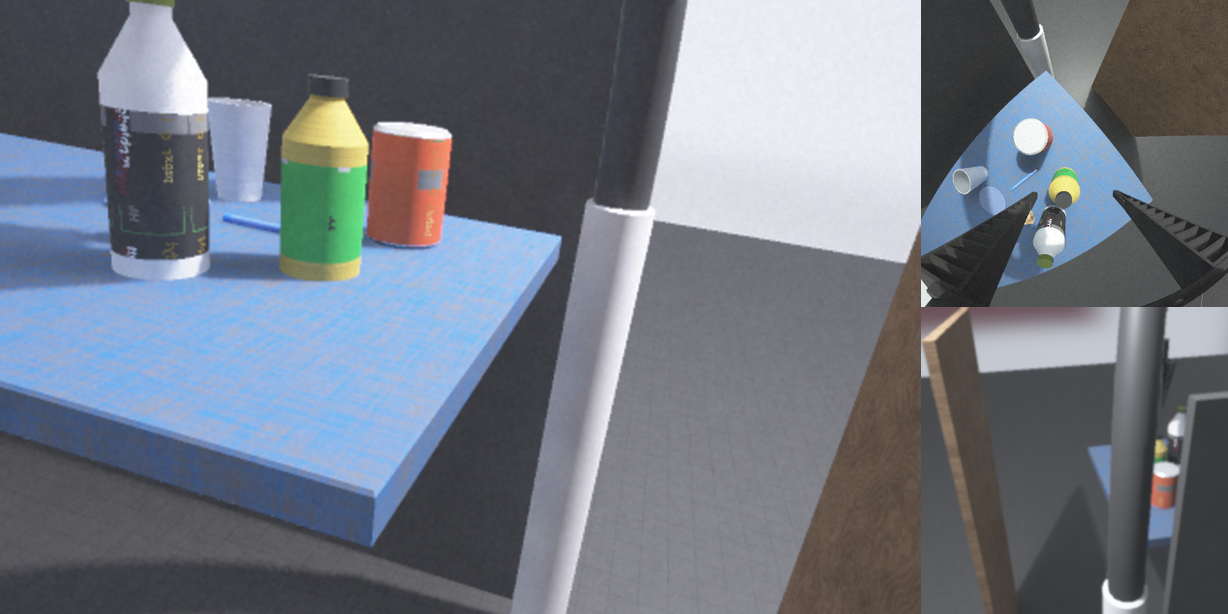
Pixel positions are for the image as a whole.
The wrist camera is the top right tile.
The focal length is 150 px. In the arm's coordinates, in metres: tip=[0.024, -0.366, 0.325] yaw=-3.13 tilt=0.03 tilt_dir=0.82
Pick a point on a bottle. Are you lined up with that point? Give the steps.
Bottle: at (1064, 187)
Spot straight below the gripper: (1070, 159)
Error right in the image: about -0.014 m
Error up in the image: about -0.036 m
Image right, in the arm's axes = (cos(yaw), sin(yaw)) = (cos(-3.13), sin(-3.13)) = (-1.000, -0.012)
Image up, in the arm's axes = (-sin(yaw), cos(yaw)) = (0.012, -1.000)
Move = error right * image right + error up * image up = -0.014 * (-1.000, -0.012) + (-0.036) * (0.012, -1.000) = (0.014, 0.036) m
Target = tip + move = (0.024, -0.366) + (0.014, 0.036) = (0.038, -0.330) m
Distance to move = sqrt(0.014^2 + 0.036^2) = 0.039 m
Lined up (within 0.02 m)? 0.039 >= 0.02, so no
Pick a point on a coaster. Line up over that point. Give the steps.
Coaster: at (992, 199)
Spot straight below the gripper: (1070, 159)
Error right in the image: about -0.246 m
Error up in the image: about -0.131 m
Image right, in the arm's axes = (cos(yaw), sin(yaw)) = (cos(-3.13), sin(-3.13)) = (-1.000, -0.012)
Image up, in the arm's axes = (-sin(yaw), cos(yaw)) = (0.012, -1.000)
Move = error right * image right + error up * image up = -0.246 * (-1.000, -0.012) + (-0.131) * (0.012, -1.000) = (0.244, 0.134) m
Target = tip + move = (0.024, -0.366) + (0.244, 0.134) = (0.268, -0.232) m
Distance to move = sqrt(0.244^2 + 0.134^2) = 0.278 m
Lined up before moving (within 0.02 m)? 0.278 >= 0.02, so no
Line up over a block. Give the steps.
Block: at (1030, 218)
Spot straight below the gripper: (1070, 159)
Error right in the image: about -0.116 m
Error up in the image: about -0.169 m
Image right, in the arm's axes = (cos(yaw), sin(yaw)) = (cos(-3.13), sin(-3.13)) = (-1.000, -0.012)
Image up, in the arm's axes = (-sin(yaw), cos(yaw)) = (0.012, -1.000)
Move = error right * image right + error up * image up = -0.116 * (-1.000, -0.012) + (-0.169) * (0.012, -1.000) = (0.114, 0.170) m
Target = tip + move = (0.024, -0.366) + (0.114, 0.170) = (0.138, -0.196) m
Distance to move = sqrt(0.114^2 + 0.170^2) = 0.205 m
Lined up before moving (within 0.02 m)? 0.205 >= 0.02, so no
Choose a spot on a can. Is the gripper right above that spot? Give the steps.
Can: at (1032, 137)
Spot straight below the gripper: (1070, 159)
Error right in the image: about -0.078 m
Error up in the image: about 0.060 m
Image right, in the arm's axes = (cos(yaw), sin(yaw)) = (cos(-3.13), sin(-3.13)) = (-1.000, -0.012)
Image up, in the arm's axes = (-sin(yaw), cos(yaw)) = (0.012, -1.000)
Move = error right * image right + error up * image up = -0.078 * (-1.000, -0.012) + 0.060 * (0.012, -1.000) = (0.079, -0.059) m
Target = tip + move = (0.024, -0.366) + (0.079, -0.059) = (0.103, -0.425) m
Distance to move = sqrt(0.079^2 + (-0.059)^2) = 0.099 m
Lined up (within 0.02 m)? 0.099 >= 0.02, so no
